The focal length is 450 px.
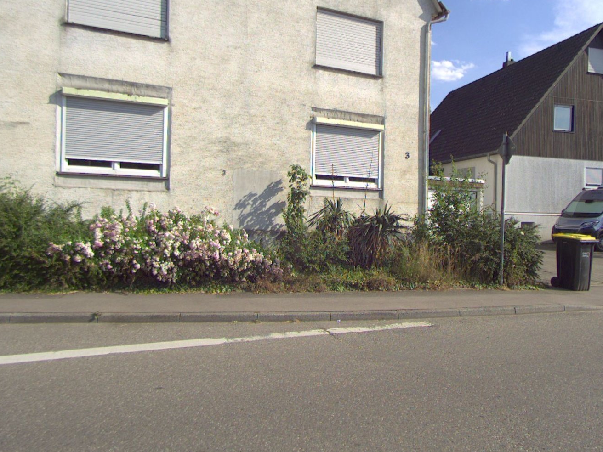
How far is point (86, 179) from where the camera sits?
29.1 ft

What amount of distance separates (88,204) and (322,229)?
15.2 ft

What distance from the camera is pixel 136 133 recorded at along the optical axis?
30.3 feet

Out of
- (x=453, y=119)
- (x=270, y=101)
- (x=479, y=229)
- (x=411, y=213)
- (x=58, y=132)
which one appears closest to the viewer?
(x=58, y=132)

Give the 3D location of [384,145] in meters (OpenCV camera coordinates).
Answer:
(2.15, -1.99, 11.54)

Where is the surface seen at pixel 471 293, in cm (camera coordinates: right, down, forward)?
(280, 107, 741)

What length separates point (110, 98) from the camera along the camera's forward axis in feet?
29.5

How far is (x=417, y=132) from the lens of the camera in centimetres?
1192

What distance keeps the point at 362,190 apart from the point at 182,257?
5.31 m

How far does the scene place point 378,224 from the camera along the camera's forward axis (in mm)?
8937

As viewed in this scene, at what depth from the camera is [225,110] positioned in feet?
32.4

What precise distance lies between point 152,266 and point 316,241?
272cm

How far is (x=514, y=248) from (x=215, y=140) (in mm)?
6567

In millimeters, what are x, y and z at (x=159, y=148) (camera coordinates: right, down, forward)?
(-2939, -1555, 9413)

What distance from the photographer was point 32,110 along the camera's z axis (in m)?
8.50

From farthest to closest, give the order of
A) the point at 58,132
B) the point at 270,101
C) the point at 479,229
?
the point at 270,101
the point at 479,229
the point at 58,132

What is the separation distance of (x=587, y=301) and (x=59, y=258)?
856 centimetres

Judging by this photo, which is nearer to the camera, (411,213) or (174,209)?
(174,209)

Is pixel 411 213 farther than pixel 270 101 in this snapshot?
Yes

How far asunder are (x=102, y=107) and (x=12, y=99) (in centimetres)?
150

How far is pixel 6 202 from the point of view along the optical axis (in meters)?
7.23

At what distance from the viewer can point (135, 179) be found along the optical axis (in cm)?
929

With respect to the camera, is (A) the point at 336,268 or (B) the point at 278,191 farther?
(B) the point at 278,191
